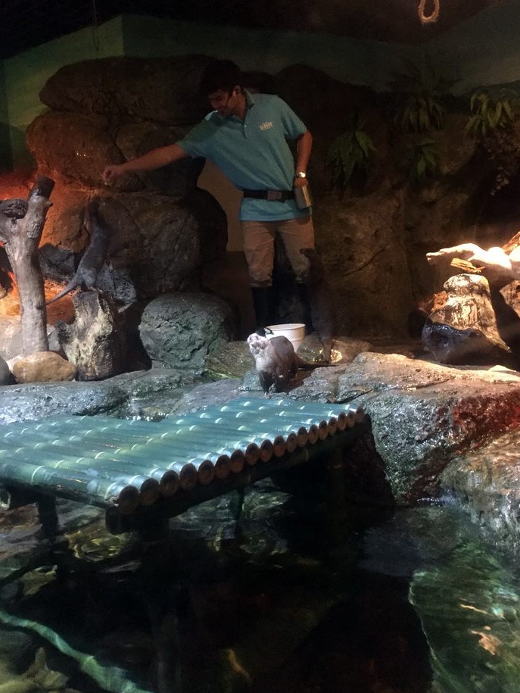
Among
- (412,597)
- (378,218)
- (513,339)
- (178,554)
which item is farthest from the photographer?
(378,218)

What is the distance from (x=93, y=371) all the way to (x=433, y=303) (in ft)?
13.0

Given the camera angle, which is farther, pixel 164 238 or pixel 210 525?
pixel 164 238

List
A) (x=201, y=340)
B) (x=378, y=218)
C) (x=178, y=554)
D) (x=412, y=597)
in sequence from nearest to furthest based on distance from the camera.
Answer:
1. (x=412, y=597)
2. (x=178, y=554)
3. (x=201, y=340)
4. (x=378, y=218)

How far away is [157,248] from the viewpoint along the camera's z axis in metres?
7.77

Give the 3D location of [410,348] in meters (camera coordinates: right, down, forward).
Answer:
(1.67, 0.02, 6.79)

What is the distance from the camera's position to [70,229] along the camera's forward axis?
26.1ft

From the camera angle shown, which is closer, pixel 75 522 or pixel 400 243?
pixel 75 522

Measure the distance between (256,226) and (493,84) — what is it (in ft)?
14.1

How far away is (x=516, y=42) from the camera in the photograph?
7913mm

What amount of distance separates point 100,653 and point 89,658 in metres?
0.06

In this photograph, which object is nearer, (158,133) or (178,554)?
(178,554)

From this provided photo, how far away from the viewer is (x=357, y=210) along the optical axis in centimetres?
869

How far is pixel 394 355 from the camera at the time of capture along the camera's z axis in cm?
548

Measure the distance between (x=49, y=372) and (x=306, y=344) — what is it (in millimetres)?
2846

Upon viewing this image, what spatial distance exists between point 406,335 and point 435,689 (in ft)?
21.6

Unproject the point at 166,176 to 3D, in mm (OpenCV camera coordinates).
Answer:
(-1211, -2189, 7881)

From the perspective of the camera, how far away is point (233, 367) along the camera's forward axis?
21.5ft

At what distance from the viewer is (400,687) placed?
260 centimetres

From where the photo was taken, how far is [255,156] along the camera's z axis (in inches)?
249

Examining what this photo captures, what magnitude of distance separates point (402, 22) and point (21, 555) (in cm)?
790

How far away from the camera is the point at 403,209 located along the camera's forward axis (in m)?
9.11

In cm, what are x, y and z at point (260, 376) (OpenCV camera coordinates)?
(0, 25, 514)
